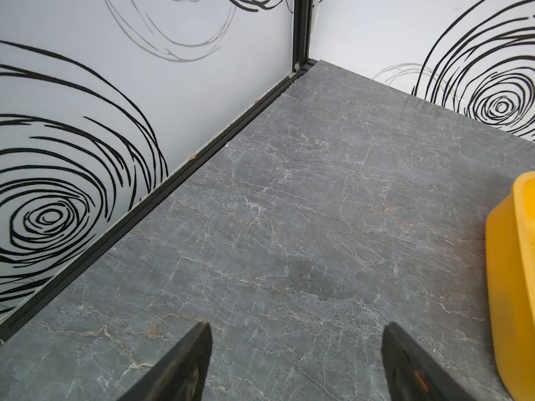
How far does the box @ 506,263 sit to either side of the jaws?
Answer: Right by 21 cm.
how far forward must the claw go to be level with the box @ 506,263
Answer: About 11 cm.
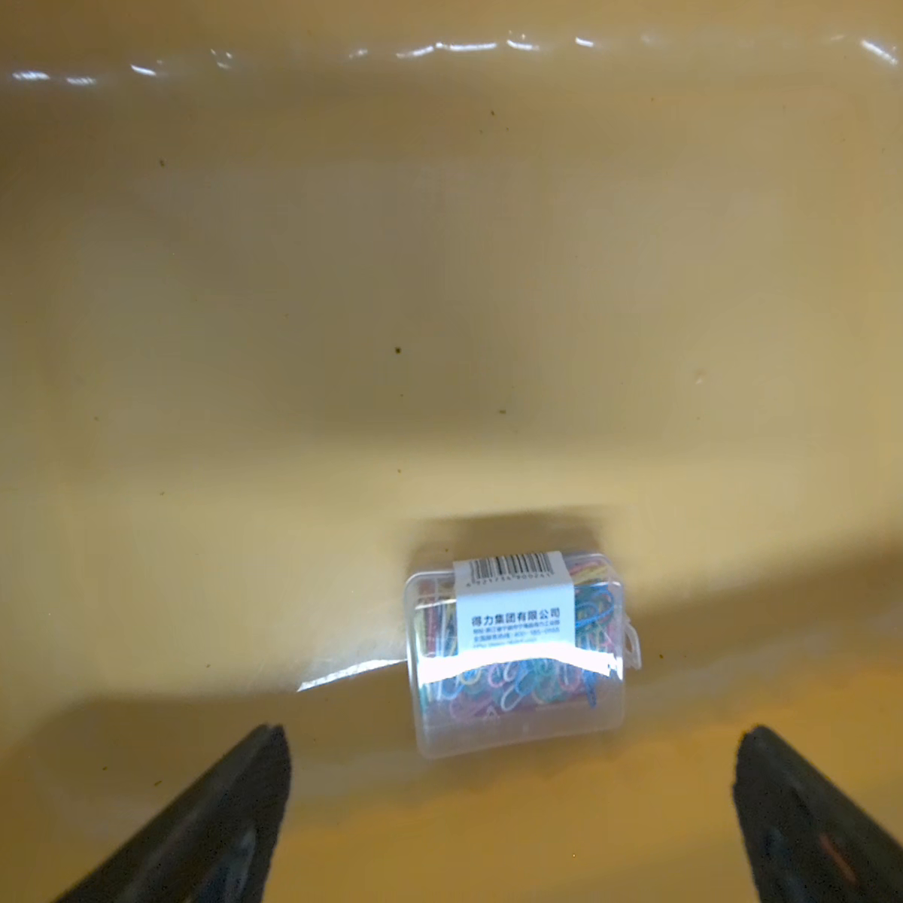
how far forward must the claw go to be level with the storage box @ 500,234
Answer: About 11 cm.
